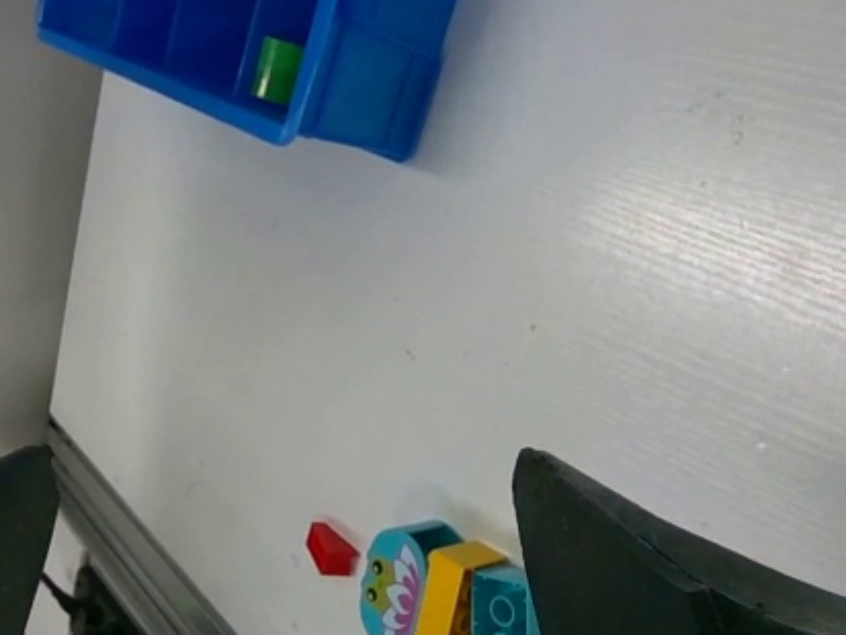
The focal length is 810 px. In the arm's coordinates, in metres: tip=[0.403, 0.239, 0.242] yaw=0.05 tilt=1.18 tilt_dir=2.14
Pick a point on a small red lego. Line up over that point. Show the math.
Small red lego: at (332, 554)
Where the gripper would land: (770, 442)
Gap right in the picture ≈ -0.229 m
Gap up in the picture ≈ -0.069 m
Picture right, in the arm's axes = (cos(yaw), sin(yaw)) = (cos(0.05), sin(0.05)) = (0.999, 0.050)
Picture up, in the arm's axes = (-sin(yaw), cos(yaw)) = (-0.050, 0.999)
Move = gap right × picture right + gap up × picture up = -0.229 × (0.999, 0.050) + (-0.069) × (-0.050, 0.999) = (-0.225, -0.080) m
Target = tip + move = (0.403, 0.239) + (-0.225, -0.080) = (0.178, 0.159) m
Length of the move = √((-0.225)² + (-0.080)²) = 0.239 m
Lined up before moving (within 0.02 m)? 0.239 ≥ 0.02, so no
